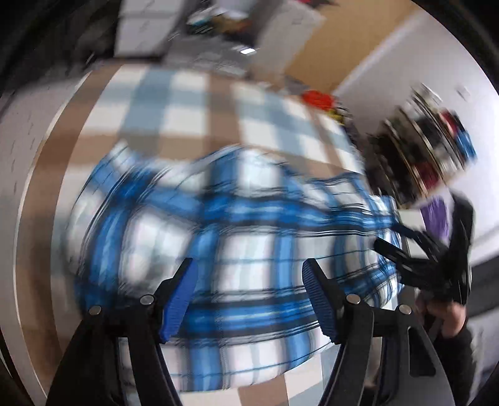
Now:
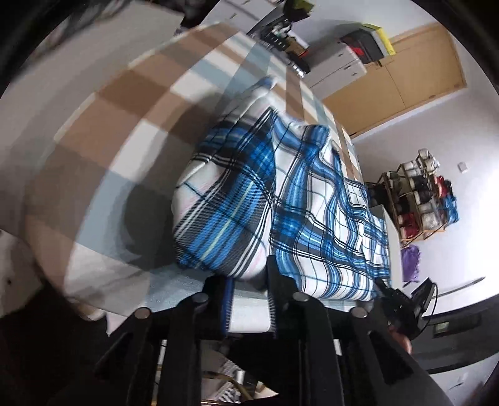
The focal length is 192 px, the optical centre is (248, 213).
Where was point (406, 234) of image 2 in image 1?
[426, 185]
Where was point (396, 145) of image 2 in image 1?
[384, 84]
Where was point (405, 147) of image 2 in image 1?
[397, 83]
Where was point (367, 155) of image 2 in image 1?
[357, 104]
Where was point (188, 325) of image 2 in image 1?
on the gripper
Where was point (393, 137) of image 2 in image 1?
[378, 77]
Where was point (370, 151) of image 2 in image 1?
[360, 99]
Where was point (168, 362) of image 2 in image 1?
on the gripper
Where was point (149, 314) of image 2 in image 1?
on the gripper
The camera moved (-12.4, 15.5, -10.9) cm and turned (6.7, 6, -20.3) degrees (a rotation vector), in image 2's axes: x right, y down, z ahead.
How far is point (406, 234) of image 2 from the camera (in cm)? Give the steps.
In image 1: (426, 185)
Lens distortion: too large to triangulate
Estimated depth ≈ 98.6 cm
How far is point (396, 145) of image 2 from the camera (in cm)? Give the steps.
In image 1: (384, 84)
Lens distortion: too large to triangulate
Estimated depth ≈ 142.8 cm
